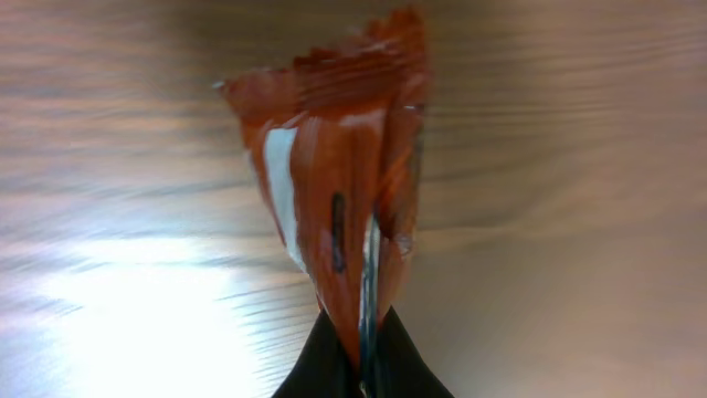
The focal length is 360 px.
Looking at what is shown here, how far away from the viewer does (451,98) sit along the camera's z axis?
7.29 inches

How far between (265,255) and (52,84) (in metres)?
0.105

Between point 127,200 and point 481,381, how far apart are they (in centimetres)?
25.5

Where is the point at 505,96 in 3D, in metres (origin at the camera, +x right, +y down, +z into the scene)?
(0.086, -0.056, 0.197)

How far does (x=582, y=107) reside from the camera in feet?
0.724

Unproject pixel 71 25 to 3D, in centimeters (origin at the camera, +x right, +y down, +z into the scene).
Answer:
(-9.7, -6.0, 12.3)

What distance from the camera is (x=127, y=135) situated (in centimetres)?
13.8

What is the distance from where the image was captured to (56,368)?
0.153 metres

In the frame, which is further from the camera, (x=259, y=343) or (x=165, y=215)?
(x=259, y=343)

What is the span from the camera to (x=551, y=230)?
0.241m

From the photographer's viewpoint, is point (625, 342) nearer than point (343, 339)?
No

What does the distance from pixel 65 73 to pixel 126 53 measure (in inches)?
0.84

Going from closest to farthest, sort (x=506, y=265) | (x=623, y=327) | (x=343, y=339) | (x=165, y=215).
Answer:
(x=343, y=339), (x=165, y=215), (x=506, y=265), (x=623, y=327)

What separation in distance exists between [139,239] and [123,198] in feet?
0.061

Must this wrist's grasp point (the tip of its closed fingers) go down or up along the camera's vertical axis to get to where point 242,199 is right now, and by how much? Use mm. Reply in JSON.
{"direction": "up", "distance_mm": 34}

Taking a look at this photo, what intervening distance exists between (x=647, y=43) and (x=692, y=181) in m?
0.135

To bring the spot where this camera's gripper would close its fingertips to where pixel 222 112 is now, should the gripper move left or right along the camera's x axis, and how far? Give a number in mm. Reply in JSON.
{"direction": "left", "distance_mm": 53}

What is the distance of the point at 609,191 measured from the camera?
25.2 cm

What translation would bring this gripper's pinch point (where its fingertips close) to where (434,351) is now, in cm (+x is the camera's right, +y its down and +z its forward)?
(5.5, 6.5, 13.8)

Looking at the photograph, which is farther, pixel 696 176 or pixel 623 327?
pixel 623 327

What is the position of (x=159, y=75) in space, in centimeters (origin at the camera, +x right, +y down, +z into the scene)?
(-7.3, -4.7, 13.7)

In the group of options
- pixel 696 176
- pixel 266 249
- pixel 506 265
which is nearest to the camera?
pixel 266 249

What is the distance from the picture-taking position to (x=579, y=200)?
24.3cm

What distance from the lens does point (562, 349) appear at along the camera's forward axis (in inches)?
11.22

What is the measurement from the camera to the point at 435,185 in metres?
0.197

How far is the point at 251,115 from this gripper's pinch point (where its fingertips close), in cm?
10.2

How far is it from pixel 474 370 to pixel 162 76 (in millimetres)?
260
